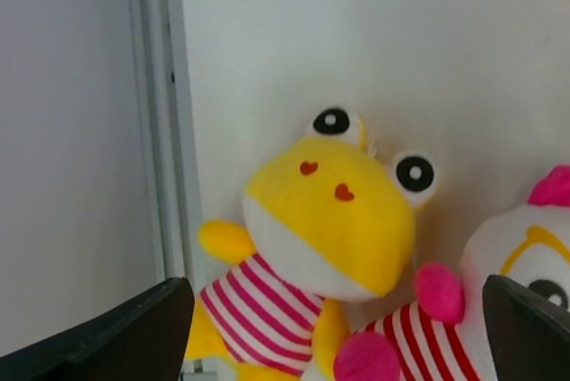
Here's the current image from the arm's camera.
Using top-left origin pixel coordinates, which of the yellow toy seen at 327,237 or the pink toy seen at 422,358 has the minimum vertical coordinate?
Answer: The yellow toy
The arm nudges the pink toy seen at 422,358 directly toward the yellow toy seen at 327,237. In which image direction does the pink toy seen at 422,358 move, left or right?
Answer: Left
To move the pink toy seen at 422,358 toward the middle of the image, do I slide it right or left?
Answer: Left
